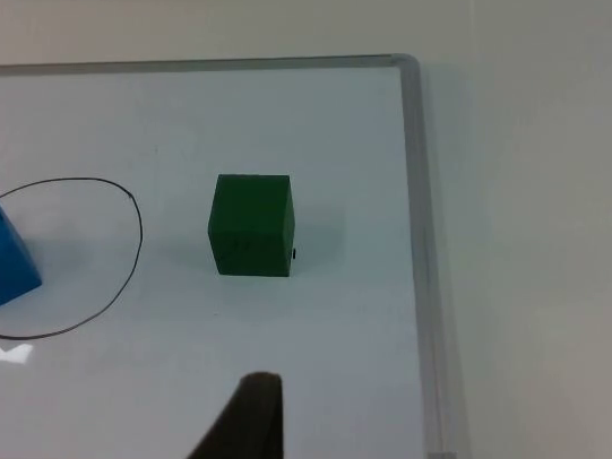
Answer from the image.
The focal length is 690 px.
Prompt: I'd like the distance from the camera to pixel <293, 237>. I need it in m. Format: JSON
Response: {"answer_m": 0.487}

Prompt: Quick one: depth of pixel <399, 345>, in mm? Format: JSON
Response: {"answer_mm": 426}

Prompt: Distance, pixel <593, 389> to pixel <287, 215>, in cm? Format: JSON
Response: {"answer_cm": 21.1}

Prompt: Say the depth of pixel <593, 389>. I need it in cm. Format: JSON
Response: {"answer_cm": 40.1}

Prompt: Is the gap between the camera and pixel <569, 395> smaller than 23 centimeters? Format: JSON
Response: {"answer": false}

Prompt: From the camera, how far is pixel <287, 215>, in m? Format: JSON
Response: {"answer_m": 0.448}

